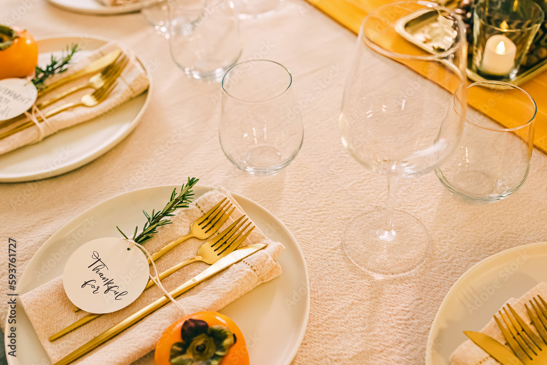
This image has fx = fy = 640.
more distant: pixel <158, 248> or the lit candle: the lit candle
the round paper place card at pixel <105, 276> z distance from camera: 54.3cm
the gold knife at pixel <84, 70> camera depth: 74.1cm
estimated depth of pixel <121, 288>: 53.4cm
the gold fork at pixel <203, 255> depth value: 55.9cm
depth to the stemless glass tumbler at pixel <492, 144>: 61.0cm
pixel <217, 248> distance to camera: 56.2cm
